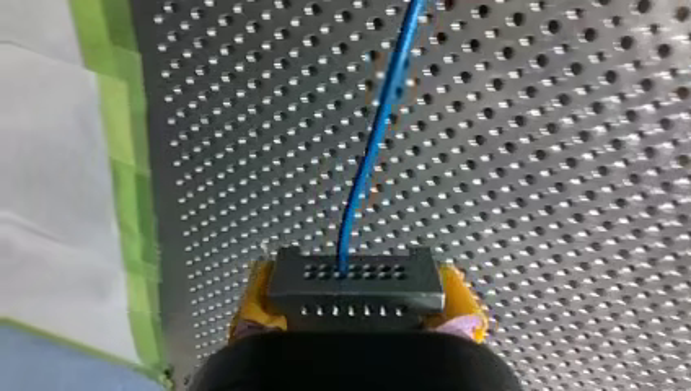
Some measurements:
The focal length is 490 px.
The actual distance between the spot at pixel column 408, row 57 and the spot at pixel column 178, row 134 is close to 20 cm.
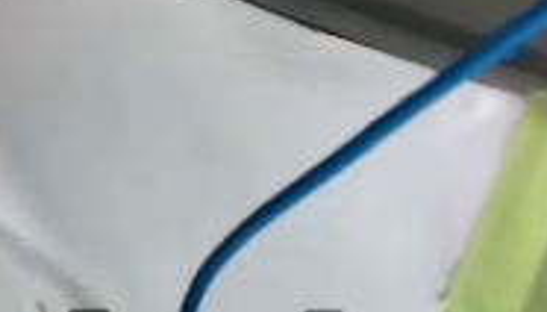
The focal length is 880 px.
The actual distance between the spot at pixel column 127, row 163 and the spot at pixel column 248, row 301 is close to 9 cm.
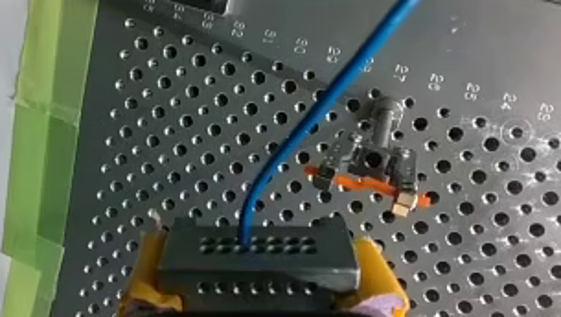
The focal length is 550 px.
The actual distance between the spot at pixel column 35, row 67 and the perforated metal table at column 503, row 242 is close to 32 cm.
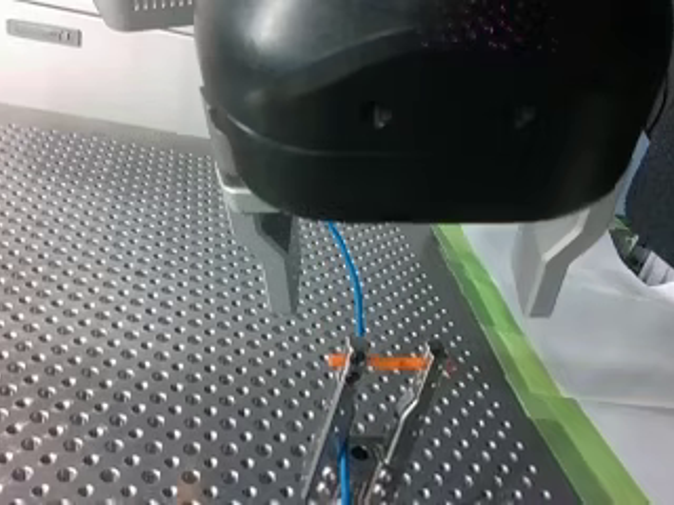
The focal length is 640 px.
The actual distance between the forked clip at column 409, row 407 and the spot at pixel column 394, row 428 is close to 1 cm.
